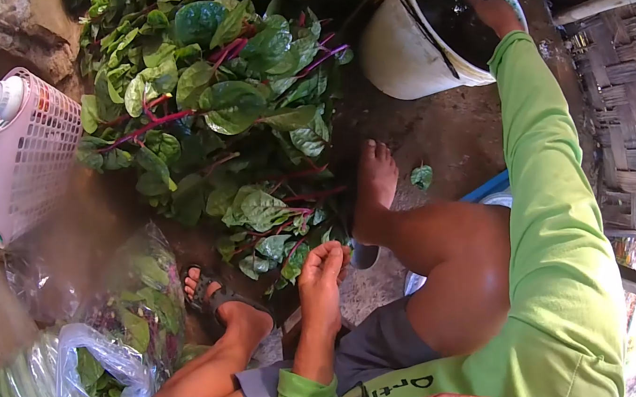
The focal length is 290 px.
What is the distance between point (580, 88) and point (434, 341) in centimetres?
139.4

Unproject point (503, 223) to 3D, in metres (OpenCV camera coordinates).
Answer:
(0.204, 0.028, 0.273)

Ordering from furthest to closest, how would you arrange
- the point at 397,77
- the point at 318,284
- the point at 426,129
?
the point at 426,129, the point at 397,77, the point at 318,284

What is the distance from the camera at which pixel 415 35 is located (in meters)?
0.41

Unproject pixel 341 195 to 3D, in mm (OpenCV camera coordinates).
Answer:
(54, -6, 656)

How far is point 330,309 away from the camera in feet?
1.30

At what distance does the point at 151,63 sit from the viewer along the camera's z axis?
1.280ft

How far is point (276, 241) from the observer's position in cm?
67.5

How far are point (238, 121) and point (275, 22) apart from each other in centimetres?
17.6

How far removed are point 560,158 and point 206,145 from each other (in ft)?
1.70

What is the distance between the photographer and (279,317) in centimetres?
73.2

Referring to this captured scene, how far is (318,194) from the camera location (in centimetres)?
64.7

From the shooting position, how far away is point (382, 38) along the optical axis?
541mm

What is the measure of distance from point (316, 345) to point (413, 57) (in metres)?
0.51

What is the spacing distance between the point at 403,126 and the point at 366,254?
0.34 m

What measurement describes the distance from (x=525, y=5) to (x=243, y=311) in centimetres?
155.8

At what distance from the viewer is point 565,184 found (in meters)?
0.20

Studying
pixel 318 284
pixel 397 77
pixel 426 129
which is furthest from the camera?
pixel 426 129

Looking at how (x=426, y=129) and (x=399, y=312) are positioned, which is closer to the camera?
(x=399, y=312)

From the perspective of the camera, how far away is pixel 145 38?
40.9 cm

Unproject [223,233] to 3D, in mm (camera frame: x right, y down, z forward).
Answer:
(-222, 79, 649)
